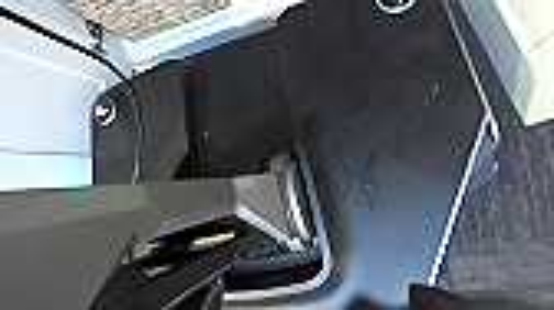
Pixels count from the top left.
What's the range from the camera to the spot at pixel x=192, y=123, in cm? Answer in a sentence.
The distance between the lens and the spot at pixel x=192, y=123 is 51.1 cm.
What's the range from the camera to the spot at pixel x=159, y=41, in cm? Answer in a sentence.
The distance between the lens and the spot at pixel x=159, y=41 is 76.5 cm.
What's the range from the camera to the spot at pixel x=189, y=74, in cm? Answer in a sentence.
The distance between the lens and the spot at pixel x=189, y=74 is 54.1 cm.
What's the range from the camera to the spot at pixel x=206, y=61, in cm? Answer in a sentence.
The distance between the lens and the spot at pixel x=206, y=61 is 56.2 cm.
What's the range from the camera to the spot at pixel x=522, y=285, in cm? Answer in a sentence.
The distance between the lens and the spot at pixel x=522, y=285 is 57.3 cm.
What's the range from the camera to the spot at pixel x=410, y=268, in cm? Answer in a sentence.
The distance between the lens and the spot at pixel x=410, y=268 is 34.7 cm.
